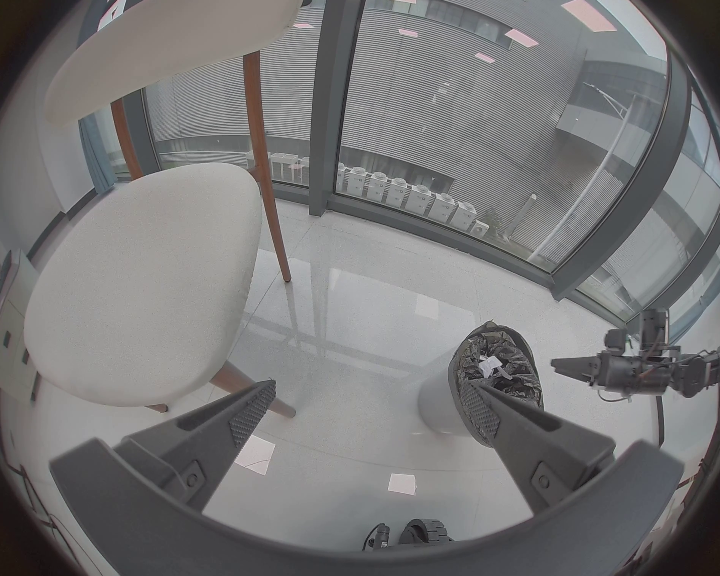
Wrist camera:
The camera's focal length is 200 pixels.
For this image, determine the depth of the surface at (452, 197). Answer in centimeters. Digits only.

83

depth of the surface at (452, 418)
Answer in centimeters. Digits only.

34

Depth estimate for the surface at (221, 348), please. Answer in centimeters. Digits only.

12

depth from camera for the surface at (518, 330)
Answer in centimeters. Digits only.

70

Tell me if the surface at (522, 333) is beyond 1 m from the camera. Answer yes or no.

no

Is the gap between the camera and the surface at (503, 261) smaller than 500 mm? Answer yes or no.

no

